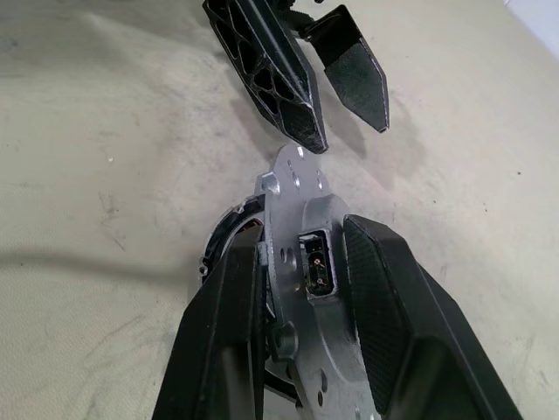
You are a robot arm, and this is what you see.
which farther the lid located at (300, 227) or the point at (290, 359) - The lid located at (300, 227)
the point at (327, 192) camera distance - 12.9cm
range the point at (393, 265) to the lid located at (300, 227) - 3.7cm
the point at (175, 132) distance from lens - 18.2cm
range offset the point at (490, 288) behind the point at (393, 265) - 14.3cm
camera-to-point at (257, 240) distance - 8.6cm
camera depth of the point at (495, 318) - 20.2cm
